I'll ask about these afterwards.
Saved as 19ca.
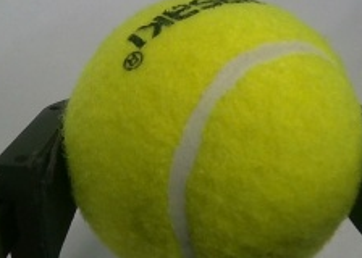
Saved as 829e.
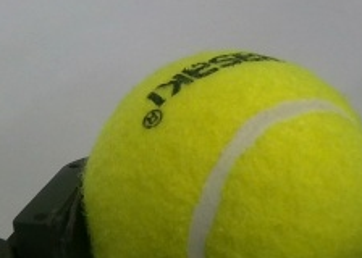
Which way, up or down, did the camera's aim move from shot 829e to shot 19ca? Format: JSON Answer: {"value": "down"}
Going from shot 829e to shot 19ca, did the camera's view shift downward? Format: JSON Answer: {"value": "yes"}
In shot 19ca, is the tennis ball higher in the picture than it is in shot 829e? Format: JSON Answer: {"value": "yes"}
